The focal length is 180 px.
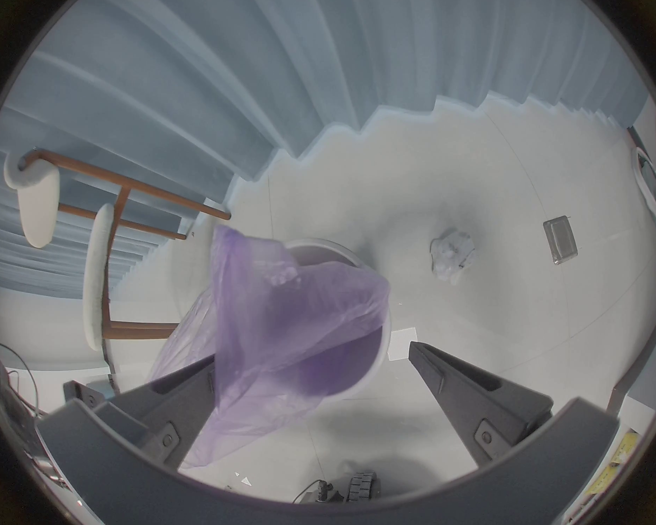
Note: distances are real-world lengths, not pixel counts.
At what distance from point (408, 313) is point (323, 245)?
11.60 inches

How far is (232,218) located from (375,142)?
583mm

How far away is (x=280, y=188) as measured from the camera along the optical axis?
588 millimetres

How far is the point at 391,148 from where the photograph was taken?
0.467m

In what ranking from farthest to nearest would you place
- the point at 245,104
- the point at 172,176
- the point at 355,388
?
the point at 172,176 → the point at 245,104 → the point at 355,388

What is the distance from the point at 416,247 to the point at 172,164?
75.6 cm

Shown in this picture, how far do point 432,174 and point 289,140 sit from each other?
41.4cm

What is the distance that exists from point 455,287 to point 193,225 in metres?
1.057

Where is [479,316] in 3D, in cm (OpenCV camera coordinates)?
(35.5, 12.7, 34.1)

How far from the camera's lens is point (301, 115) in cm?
43.1

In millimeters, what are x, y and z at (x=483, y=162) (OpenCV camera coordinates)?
(433, -276, 367)

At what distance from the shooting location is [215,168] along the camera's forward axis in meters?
0.558

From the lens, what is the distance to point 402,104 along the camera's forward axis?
42.2 cm

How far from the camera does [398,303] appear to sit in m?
0.415

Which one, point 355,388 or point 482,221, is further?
point 482,221

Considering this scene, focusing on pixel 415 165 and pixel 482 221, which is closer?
pixel 482 221

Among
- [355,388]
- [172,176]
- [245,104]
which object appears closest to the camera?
[355,388]

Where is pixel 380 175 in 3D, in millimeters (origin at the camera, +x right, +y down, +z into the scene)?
(147, -243, 470)

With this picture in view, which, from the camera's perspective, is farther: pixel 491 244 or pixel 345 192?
pixel 345 192

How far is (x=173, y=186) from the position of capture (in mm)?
505

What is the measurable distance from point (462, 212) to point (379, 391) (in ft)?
1.635

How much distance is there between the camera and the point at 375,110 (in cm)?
46.8

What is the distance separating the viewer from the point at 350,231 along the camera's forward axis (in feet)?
1.576
